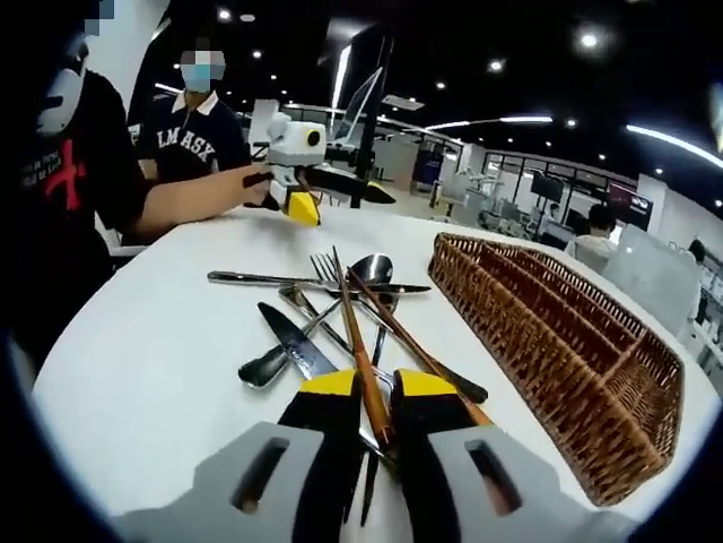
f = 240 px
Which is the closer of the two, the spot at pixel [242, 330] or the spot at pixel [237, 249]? The spot at pixel [242, 330].
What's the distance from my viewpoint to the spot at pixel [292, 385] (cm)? 13.8 centimeters.
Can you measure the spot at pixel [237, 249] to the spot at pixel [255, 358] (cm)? 24.0 centimeters.
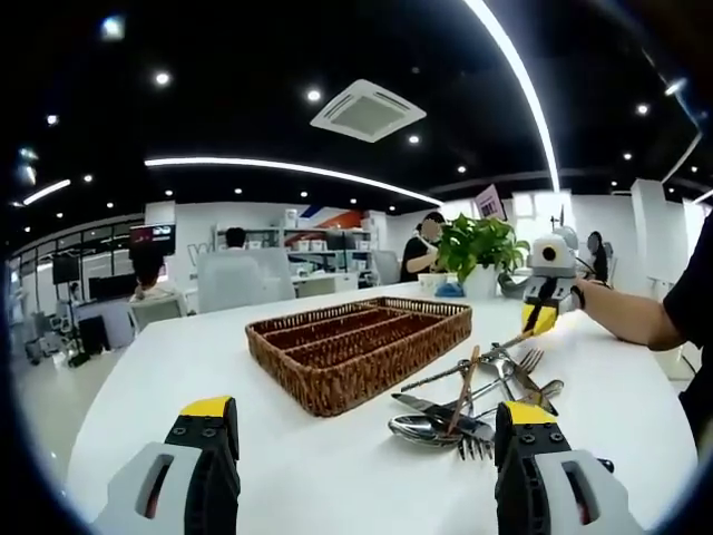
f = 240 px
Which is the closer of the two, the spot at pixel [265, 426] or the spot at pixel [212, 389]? The spot at pixel [265, 426].
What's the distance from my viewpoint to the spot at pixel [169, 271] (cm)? 323.5 centimeters.
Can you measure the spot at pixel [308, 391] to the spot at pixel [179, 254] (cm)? 483.7 centimeters.
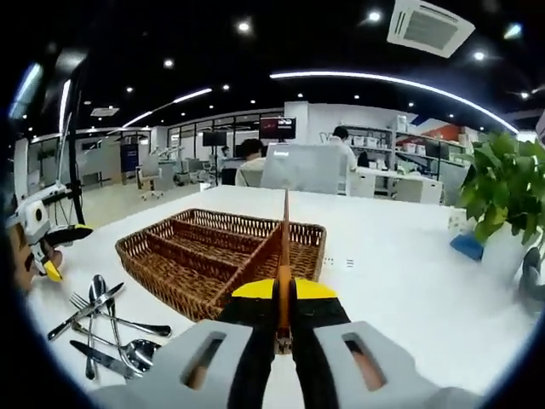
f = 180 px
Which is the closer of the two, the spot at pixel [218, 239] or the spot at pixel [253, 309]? The spot at pixel [253, 309].
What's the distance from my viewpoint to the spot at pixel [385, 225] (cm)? 48.2 centimeters.
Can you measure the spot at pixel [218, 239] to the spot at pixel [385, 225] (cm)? 46.8 centimeters.
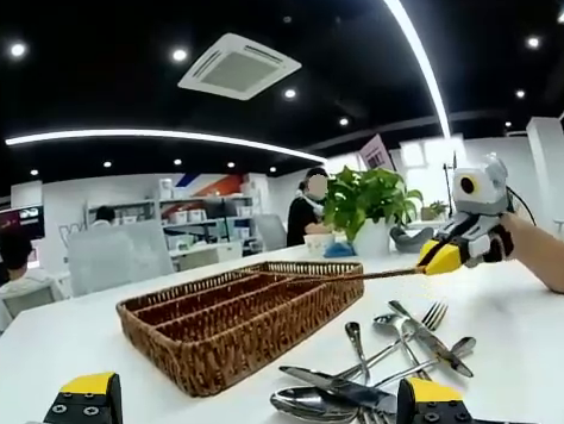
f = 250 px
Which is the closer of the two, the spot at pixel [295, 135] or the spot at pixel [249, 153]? The spot at pixel [295, 135].
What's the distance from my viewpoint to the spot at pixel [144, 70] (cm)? 200.4 centimeters.
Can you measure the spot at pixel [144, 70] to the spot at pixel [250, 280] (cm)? 260.6 centimeters.
